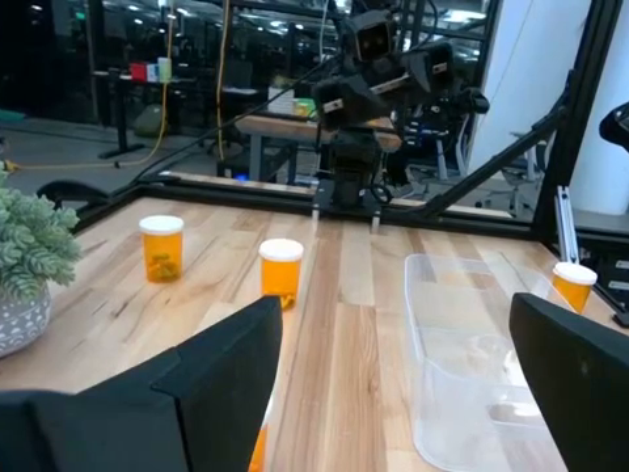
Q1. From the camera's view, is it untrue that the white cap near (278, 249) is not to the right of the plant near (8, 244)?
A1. yes

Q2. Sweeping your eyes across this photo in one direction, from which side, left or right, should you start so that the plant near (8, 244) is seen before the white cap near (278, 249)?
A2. left

